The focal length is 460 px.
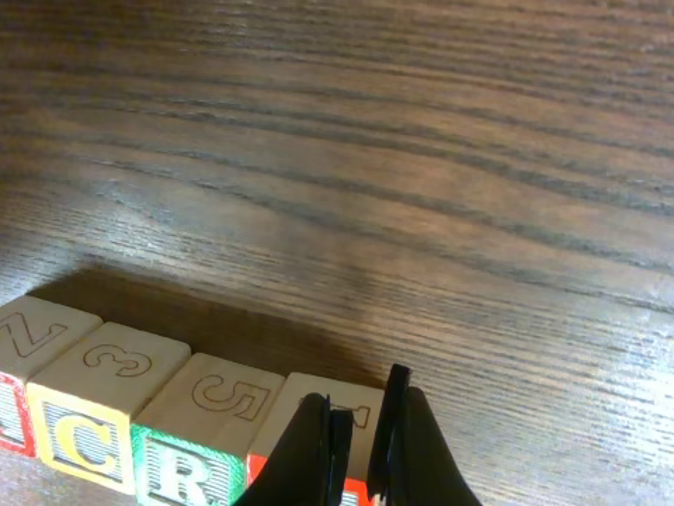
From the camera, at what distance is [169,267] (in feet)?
0.414

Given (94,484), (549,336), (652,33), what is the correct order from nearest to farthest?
1. (652,33)
2. (549,336)
3. (94,484)

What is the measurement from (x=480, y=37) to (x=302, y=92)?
0.038 m

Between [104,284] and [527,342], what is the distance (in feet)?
0.387

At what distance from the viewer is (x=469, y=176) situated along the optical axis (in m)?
0.098

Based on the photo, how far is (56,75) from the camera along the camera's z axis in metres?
0.112

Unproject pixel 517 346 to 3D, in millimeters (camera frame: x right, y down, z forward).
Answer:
(43, 23, 110)

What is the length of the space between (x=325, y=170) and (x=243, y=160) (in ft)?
0.067

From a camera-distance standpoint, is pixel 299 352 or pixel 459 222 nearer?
pixel 459 222

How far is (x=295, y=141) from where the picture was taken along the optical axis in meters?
0.104

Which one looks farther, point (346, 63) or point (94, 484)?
point (94, 484)

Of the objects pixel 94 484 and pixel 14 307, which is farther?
pixel 94 484

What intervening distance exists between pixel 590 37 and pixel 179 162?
0.305 feet

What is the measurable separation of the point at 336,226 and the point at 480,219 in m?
0.033

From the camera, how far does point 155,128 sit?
0.366 ft

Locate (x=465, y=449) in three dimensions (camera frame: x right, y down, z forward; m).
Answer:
(0.035, 0.054, 0.125)

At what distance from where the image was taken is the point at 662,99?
0.085 metres

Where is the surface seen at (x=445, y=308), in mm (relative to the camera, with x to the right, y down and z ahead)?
(26, 13, 111)

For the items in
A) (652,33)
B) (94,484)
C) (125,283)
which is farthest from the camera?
(94,484)

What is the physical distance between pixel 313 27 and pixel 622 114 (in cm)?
6.4

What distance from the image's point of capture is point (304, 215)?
11.1 centimetres

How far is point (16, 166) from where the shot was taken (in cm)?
12.6

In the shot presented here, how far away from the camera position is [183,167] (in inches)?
4.47
